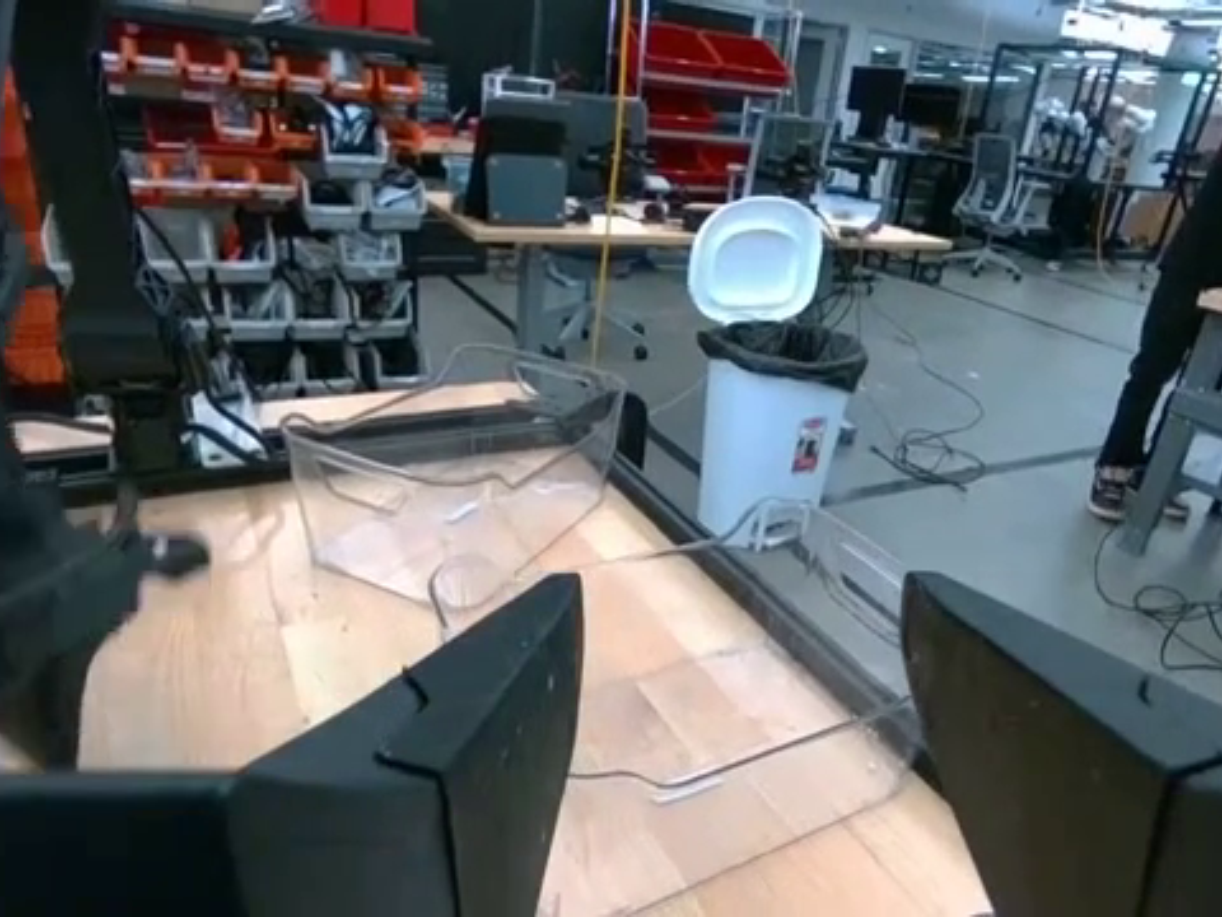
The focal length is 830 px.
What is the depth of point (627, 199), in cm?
298.6
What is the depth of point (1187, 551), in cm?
263.6
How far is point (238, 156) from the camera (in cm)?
205.3
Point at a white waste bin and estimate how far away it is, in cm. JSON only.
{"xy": [785, 368], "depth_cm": 211.9}
